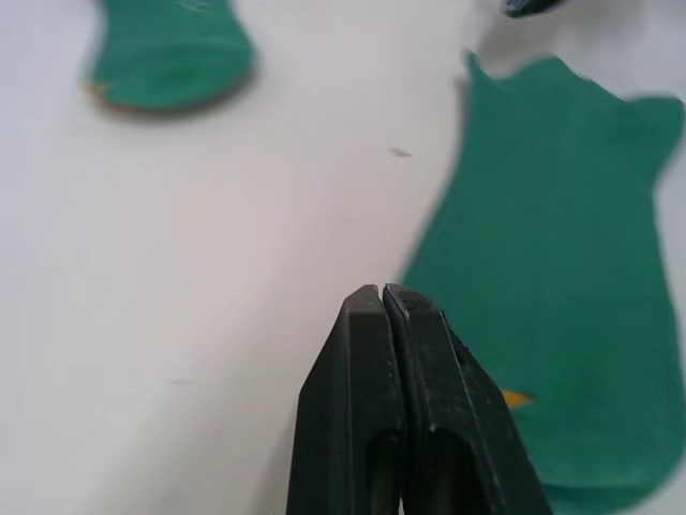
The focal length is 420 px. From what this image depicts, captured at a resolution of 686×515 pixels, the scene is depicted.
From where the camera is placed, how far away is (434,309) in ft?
0.24

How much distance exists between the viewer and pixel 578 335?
118 mm

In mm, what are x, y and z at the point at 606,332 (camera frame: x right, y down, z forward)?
(75, 22, 120)

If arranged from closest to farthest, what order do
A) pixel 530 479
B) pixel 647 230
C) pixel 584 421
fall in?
pixel 530 479, pixel 584 421, pixel 647 230

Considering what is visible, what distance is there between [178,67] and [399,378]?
0.16m

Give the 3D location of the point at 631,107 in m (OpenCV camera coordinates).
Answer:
(0.123, -0.063, 0.177)

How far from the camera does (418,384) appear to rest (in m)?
0.06

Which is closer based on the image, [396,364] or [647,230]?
[396,364]

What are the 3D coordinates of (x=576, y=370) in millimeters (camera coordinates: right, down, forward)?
(62, 31, 112)

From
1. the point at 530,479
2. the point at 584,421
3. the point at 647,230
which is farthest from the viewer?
the point at 647,230

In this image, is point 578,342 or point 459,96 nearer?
point 578,342

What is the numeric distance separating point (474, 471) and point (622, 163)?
158mm

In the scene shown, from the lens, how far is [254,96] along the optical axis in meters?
0.18

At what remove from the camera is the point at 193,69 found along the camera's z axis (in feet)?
0.56

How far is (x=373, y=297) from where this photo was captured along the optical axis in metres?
0.08

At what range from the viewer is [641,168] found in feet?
0.54

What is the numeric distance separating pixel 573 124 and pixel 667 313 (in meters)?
0.09

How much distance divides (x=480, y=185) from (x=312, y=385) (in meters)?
0.11

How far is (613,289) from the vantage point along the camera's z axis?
130 mm

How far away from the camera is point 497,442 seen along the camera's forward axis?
5.5 centimetres

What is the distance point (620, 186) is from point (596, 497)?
0.372 ft

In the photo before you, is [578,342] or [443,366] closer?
[443,366]

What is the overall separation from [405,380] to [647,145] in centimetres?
16.6
